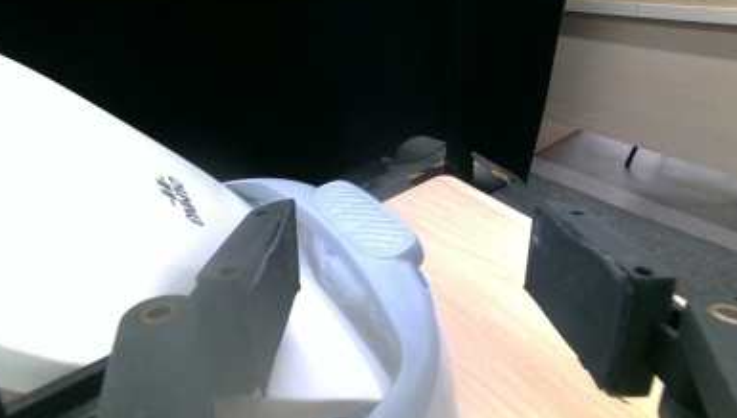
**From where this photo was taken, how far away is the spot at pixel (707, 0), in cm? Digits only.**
118.8

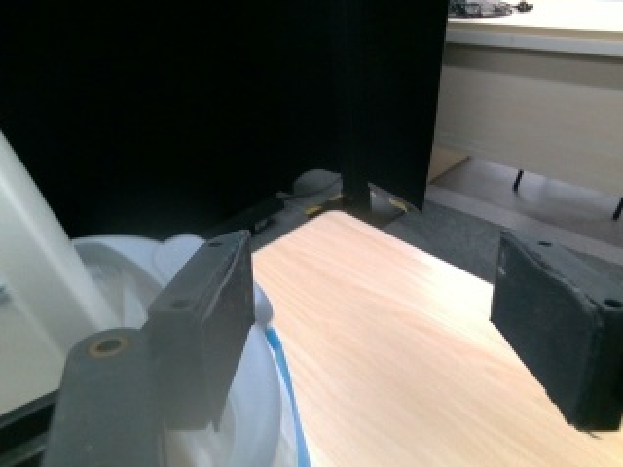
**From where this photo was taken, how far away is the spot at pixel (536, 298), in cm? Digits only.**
8.2

